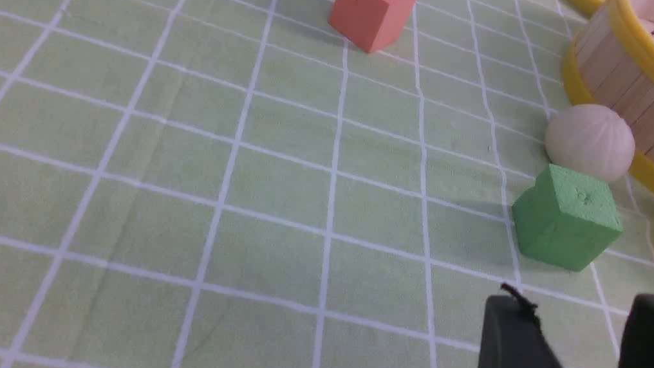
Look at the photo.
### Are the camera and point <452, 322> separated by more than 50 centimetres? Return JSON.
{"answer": false}

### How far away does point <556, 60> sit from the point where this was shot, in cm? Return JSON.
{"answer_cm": 44.6}

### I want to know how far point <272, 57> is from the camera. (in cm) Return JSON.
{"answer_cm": 32.4}

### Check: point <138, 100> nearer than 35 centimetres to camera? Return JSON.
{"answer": true}

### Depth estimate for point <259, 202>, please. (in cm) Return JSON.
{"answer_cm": 24.8}

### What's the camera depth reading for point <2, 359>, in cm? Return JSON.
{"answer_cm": 17.1}

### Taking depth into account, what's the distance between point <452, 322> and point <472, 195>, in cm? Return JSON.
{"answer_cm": 8.5}

